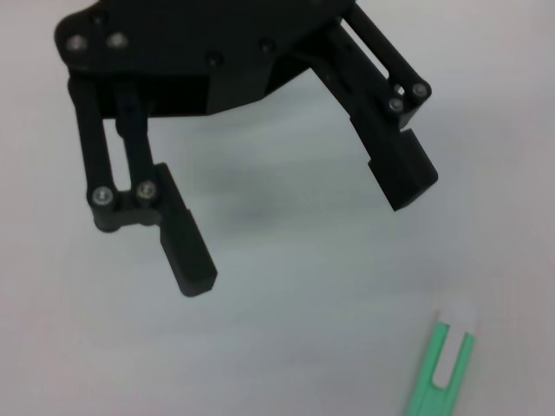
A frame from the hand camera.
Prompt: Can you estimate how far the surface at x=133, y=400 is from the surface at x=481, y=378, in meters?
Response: 0.136

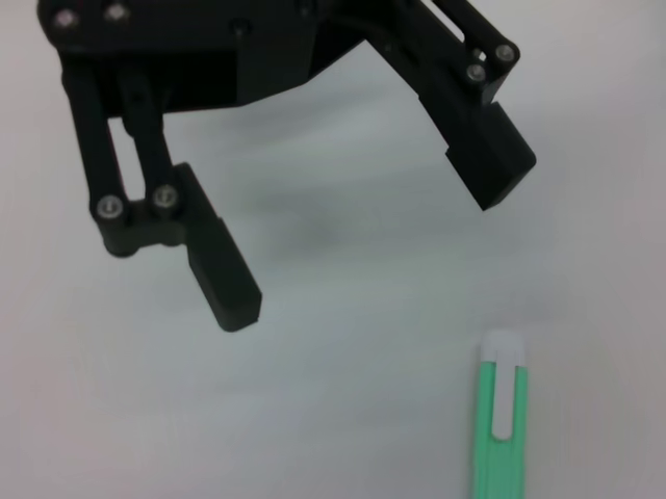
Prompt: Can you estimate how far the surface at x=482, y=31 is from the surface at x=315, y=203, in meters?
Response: 0.118

